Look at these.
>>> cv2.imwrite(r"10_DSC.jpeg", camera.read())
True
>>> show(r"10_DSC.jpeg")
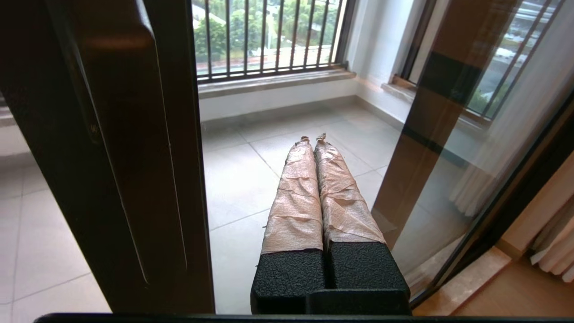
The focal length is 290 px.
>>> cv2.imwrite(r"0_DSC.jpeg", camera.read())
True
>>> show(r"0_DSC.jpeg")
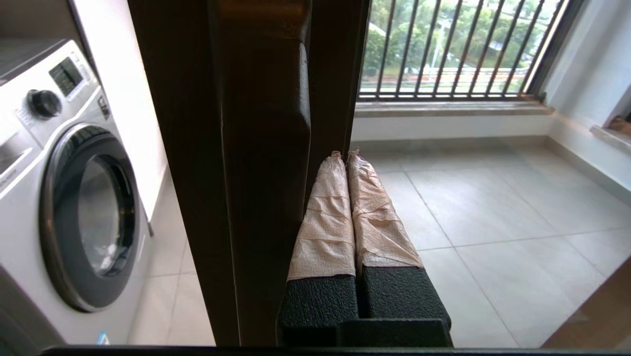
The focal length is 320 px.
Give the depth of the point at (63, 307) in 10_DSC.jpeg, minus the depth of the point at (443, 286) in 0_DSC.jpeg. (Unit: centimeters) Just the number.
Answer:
-29.1
